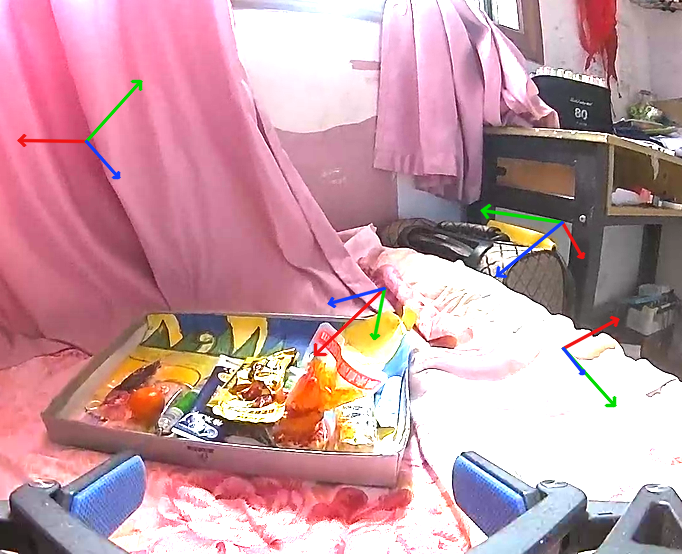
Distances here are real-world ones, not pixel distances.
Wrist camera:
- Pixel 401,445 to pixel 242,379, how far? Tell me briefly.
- About 17.3 cm apart.
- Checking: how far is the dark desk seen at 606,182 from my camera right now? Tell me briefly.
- About 82.5 cm.
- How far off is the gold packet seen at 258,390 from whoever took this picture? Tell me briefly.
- That's 43.2 cm.
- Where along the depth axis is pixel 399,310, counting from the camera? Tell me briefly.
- Around 68.4 cm.
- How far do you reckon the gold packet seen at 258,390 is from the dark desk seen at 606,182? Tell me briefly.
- About 77.8 cm apart.
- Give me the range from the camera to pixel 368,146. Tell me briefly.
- It's 100.3 cm away.
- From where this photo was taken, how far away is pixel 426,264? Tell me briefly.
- Depth: 74.5 cm.
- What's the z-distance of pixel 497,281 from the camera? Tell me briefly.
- The depth is 65.6 cm.
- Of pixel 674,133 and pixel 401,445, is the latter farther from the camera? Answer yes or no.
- no
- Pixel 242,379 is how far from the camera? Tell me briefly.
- Maybe 45.6 cm.
